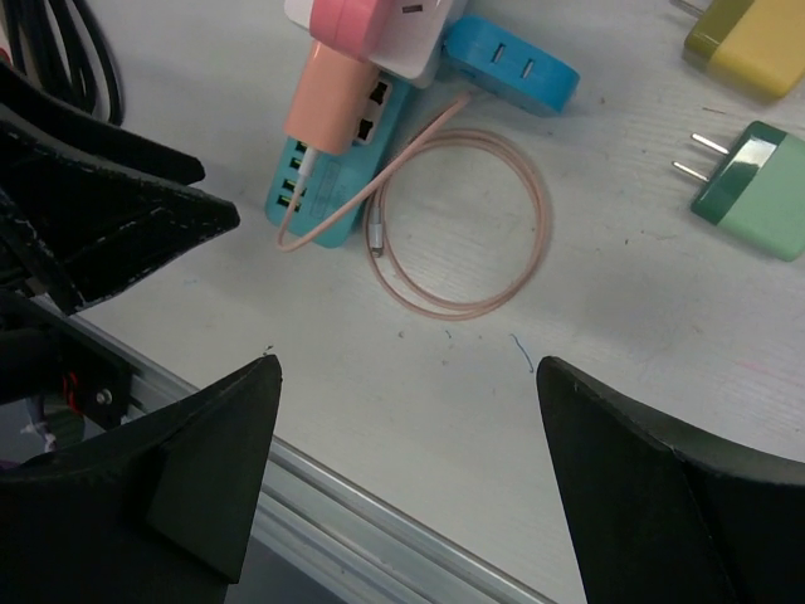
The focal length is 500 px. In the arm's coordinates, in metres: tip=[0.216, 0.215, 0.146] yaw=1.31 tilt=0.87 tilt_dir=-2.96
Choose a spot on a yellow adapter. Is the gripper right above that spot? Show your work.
Yellow adapter: pixel (747, 43)
Spot straight below the gripper: (524, 316)
Offset right in the picture ≈ 0.093 m
Offset up in the picture ≈ 0.115 m
Picture right, in the arm's axes = (cos(yaw), sin(yaw)) = (cos(1.31), sin(1.31)) = (0.258, 0.966)
Picture up, in the arm's axes = (-sin(yaw), cos(yaw)) = (-0.966, 0.258)
Move = offset right · picture right + offset up · picture up = 0.093 · (0.258, 0.966) + 0.115 · (-0.966, 0.258) = (-0.087, 0.120) m
Target = tip + move = (0.216, 0.215) + (-0.087, 0.120) = (0.129, 0.335) m
Distance to move = √((-0.087)² + 0.120²) = 0.148 m
Lined up (within 0.02 m)? 0.148 ≥ 0.02, so no
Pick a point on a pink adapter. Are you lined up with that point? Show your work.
Pink adapter: pixel (347, 25)
Spot straight below the gripper: (524, 316)
Offset right in the picture ≈ -0.040 m
Offset up in the picture ≈ 0.118 m
Picture right, in the arm's axes = (cos(yaw), sin(yaw)) = (cos(1.31), sin(1.31)) = (0.258, 0.966)
Picture up, in the arm's axes = (-sin(yaw), cos(yaw)) = (-0.966, 0.258)
Move = offset right · picture right + offset up · picture up = -0.040 · (0.258, 0.966) + 0.118 · (-0.966, 0.258) = (-0.124, -0.008) m
Target = tip + move = (0.216, 0.215) + (-0.124, -0.008) = (0.092, 0.207) m
Distance to move = √((-0.124)² + (-0.008)²) = 0.124 m
Lined up (within 0.02 m)? 0.124 ≥ 0.02, so no
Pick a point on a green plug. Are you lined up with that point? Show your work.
Green plug: pixel (752, 195)
Spot straight below the gripper: (524, 316)
Offset right in the picture ≈ 0.098 m
Offset up in the picture ≈ 0.057 m
Picture right, in the arm's axes = (cos(yaw), sin(yaw)) = (cos(1.31), sin(1.31)) = (0.258, 0.966)
Picture up, in the arm's axes = (-sin(yaw), cos(yaw)) = (-0.966, 0.258)
Move = offset right · picture right + offset up · picture up = 0.098 · (0.258, 0.966) + 0.057 · (-0.966, 0.258) = (-0.030, 0.109) m
Target = tip + move = (0.216, 0.215) + (-0.030, 0.109) = (0.186, 0.324) m
Distance to move = √((-0.030)² + 0.109²) = 0.113 m
Lined up (within 0.02 m)? 0.113 ≥ 0.02, so no
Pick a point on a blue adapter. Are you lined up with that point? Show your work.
Blue adapter: pixel (501, 63)
Spot straight below the gripper: (524, 316)
Offset right in the picture ≈ 0.007 m, ignoring height (the point only appears left of the landing spot because of the viewpoint)
Offset up in the picture ≈ 0.109 m
Picture right, in the arm's axes = (cos(yaw), sin(yaw)) = (cos(1.31), sin(1.31)) = (0.258, 0.966)
Picture up, in the arm's axes = (-sin(yaw), cos(yaw)) = (-0.966, 0.258)
Move = offset right · picture right + offset up · picture up = 0.007 · (0.258, 0.966) + 0.109 · (-0.966, 0.258) = (-0.103, 0.035) m
Target = tip + move = (0.216, 0.215) + (-0.103, 0.035) = (0.113, 0.250) m
Distance to move = √((-0.103)² + 0.035²) = 0.109 m
Lined up (within 0.02 m)? 0.109 ≥ 0.02, so no
